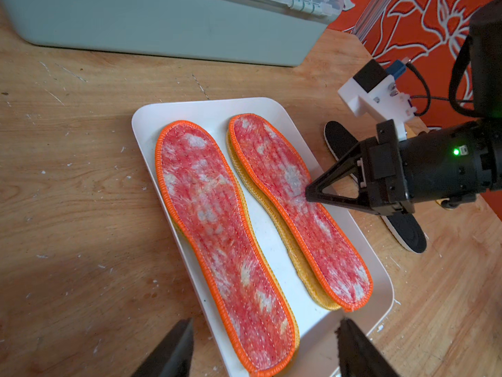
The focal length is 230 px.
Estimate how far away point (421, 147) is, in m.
0.196
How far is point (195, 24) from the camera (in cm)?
28.8
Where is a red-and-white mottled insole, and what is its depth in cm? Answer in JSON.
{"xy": [274, 164], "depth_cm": 27.5}
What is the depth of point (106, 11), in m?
0.237
